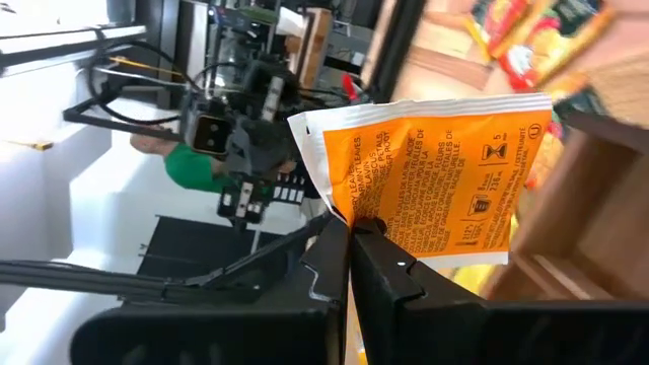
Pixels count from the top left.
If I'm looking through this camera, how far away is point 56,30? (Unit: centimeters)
227.8 cm
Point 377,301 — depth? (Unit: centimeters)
7.2 cm
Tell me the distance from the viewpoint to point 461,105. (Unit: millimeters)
102 mm
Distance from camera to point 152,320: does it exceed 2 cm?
yes
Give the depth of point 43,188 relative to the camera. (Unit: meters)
3.155 m
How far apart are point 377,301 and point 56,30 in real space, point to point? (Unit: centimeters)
307.5 cm
